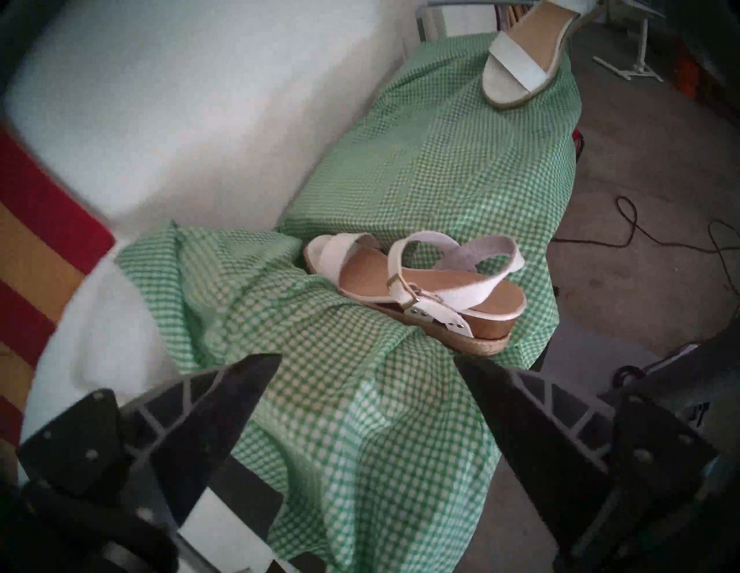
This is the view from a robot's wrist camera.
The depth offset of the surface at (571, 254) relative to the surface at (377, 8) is twenty-nine inches.
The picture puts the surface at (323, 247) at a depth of thirteen inches.
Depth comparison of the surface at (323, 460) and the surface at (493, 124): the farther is the surface at (493, 124).
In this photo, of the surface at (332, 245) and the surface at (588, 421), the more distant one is the surface at (332, 245).
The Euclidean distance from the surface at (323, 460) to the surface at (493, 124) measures fifteen inches.
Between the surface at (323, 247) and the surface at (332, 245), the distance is one inch.
